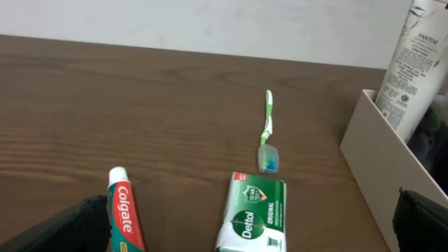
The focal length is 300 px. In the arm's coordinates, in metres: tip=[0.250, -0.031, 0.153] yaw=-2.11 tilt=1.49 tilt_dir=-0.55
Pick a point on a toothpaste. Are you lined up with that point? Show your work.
Toothpaste: pixel (127, 244)
Where the gripper would land if it went straight down: below the image
Offset right in the image: about -0.067 m
Offset up in the image: about 0.077 m
Image right, in the arm's axes = (cos(yaw), sin(yaw)) = (cos(-2.11), sin(-2.11)) = (-0.513, -0.858)
Image up, in the arm's axes = (-sin(yaw), cos(yaw)) = (0.858, -0.513)
Move = offset right * image right + offset up * image up = -0.067 * (-0.513, -0.858) + 0.077 * (0.858, -0.513) = (0.100, 0.018) m
New position = tip + move = (0.250, -0.031) + (0.100, 0.018) = (0.350, -0.013) m
Distance to move = sqrt(0.100^2 + 0.018^2) = 0.102 m
Lined up (within 0.02 m)? 0.102 >= 0.02, so no
